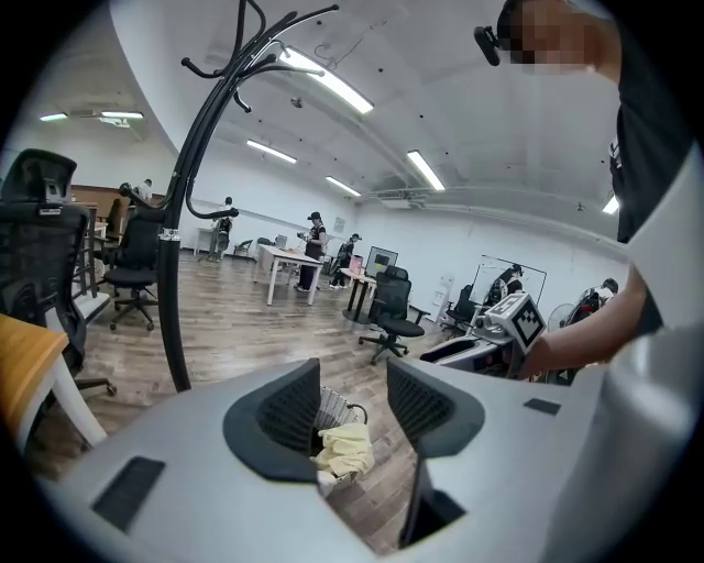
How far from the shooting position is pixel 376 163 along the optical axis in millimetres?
3619

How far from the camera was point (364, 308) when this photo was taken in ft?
11.02

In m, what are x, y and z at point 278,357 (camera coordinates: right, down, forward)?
(-0.654, 0.673, 1.303)

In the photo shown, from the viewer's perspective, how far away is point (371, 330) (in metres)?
2.43

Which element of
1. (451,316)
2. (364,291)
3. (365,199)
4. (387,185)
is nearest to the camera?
(364,291)

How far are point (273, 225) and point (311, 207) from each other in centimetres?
142.2

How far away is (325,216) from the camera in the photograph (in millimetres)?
5586

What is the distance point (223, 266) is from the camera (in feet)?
10.70

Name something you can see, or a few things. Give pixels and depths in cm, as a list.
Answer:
- basket (332,410): 65.7 cm

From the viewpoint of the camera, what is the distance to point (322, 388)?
2.242 feet

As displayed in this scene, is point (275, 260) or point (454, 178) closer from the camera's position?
point (275, 260)

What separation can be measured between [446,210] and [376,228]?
2.34 m

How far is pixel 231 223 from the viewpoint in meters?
3.42

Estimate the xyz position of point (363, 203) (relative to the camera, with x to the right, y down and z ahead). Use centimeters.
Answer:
(39.0, -303.6, 612.8)

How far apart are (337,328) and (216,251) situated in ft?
13.30

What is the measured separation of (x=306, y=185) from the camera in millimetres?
4833

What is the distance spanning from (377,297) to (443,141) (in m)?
3.18
